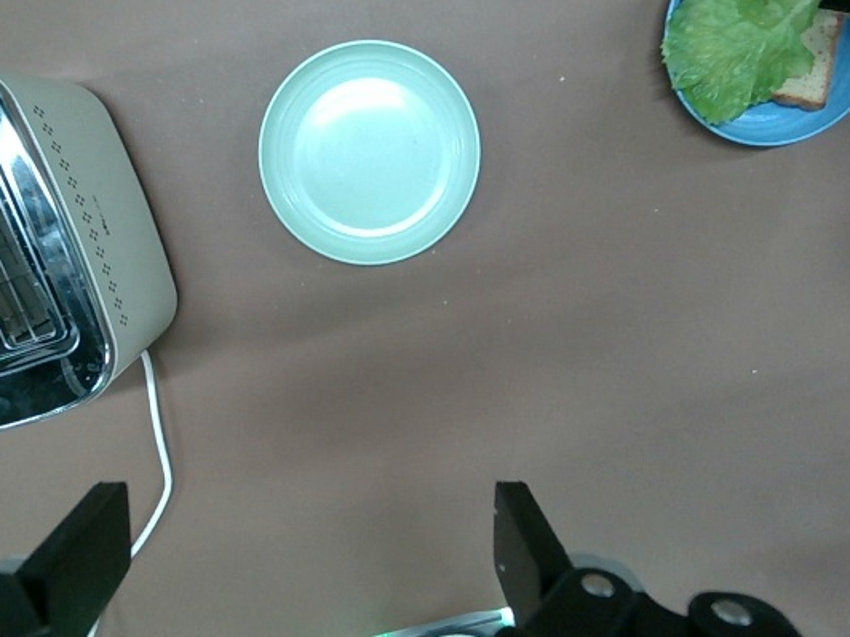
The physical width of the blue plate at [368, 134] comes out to 20.0 cm.
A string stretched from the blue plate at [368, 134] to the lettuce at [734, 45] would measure 32.1 cm.
